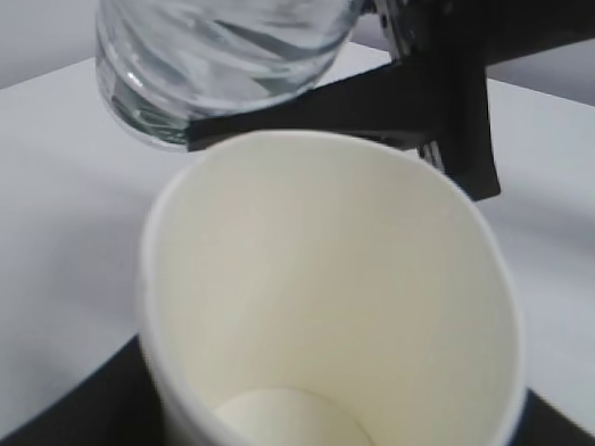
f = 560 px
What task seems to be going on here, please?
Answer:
A black gripper seems to be holding or moving a clear container near a cream-colored cup, possibly to pour from one into the other.
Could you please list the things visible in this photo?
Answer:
There is a cream-colored cup, a clear transparent container, and black gripper parts against a plain pale surface.
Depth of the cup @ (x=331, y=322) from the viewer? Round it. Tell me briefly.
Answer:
Looks like 14 cm.
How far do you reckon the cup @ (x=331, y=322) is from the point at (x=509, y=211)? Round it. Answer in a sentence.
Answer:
They're about 28 cm apart.
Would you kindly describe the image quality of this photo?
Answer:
The image is soft and somewhat blurry, with fairly even, muted lighting.
